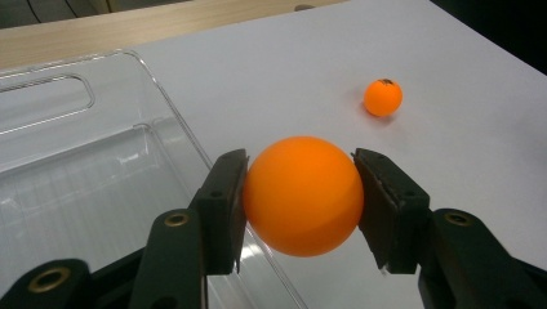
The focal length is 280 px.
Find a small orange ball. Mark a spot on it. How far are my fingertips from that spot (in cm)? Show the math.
Where the fingertips would meet: at (297, 173), depth: about 11.4 cm
Small orange ball: at (382, 99), depth: about 29.2 cm
Forward = object depth - fingertip depth = 29.2 - 11.4 = 17.8 cm
Right of the fingertips: about 10.4 cm
Down from the fingertips: about -6.5 cm
Distance = sqrt(forward^2 + right^2 + down^2) = sqrt(17.8^2 + 10.4^2 + (-6.5)^2) = 21.6 cm
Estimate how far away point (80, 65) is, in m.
0.178
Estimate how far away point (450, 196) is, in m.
0.273
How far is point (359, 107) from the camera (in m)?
0.322
